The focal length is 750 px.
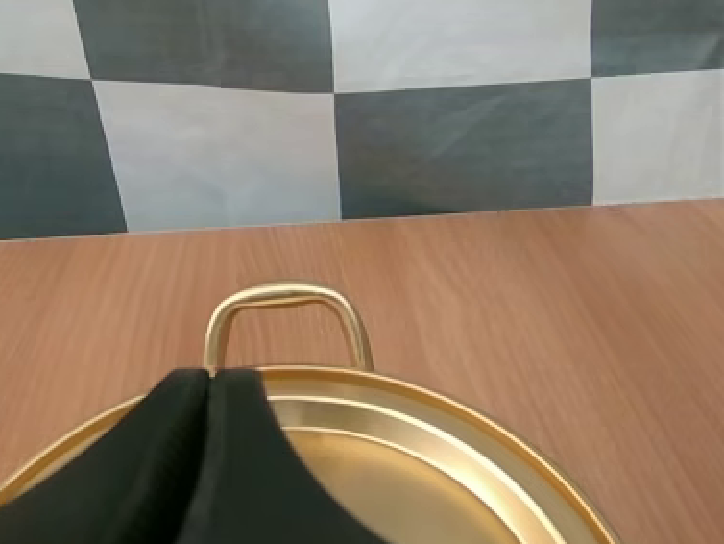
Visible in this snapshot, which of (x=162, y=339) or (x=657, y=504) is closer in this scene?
(x=657, y=504)

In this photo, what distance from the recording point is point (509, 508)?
207mm

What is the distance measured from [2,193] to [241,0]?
0.761 ft

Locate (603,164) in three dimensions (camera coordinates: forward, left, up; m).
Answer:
(0.469, -0.148, 0.067)

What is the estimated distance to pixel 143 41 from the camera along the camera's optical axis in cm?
43.1

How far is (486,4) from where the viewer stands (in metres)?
0.430

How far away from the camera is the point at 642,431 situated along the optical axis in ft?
1.039

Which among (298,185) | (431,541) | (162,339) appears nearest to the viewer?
(431,541)

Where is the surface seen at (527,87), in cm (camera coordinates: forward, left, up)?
(45.0, -9.8, 11.1)

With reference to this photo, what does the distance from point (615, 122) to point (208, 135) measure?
0.251m

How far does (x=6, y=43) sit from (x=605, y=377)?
394mm

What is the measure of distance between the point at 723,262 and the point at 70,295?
1.160ft

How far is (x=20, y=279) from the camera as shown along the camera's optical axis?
41.2 cm

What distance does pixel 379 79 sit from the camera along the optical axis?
43.7 centimetres

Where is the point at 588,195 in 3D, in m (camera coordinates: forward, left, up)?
(0.473, -0.139, 0.048)

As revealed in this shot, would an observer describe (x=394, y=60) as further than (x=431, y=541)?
Yes

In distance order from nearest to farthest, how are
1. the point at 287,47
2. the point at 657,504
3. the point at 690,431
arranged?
1. the point at 657,504
2. the point at 690,431
3. the point at 287,47

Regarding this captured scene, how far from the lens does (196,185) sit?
19.09 inches

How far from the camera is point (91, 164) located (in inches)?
19.17

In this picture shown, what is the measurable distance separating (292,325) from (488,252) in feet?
0.412

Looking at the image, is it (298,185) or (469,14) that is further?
(298,185)

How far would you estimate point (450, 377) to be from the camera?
0.344 metres

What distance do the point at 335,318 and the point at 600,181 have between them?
0.200 m
